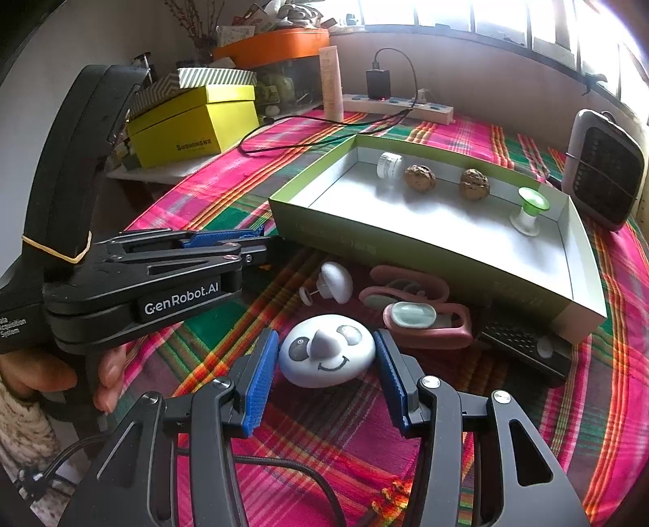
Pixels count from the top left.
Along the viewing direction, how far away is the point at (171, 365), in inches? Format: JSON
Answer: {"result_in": 5}
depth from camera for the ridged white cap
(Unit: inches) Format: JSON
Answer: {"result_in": 8}
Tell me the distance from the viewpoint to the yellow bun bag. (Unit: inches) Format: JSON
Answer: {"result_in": null}
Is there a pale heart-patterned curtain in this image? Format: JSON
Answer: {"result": false}
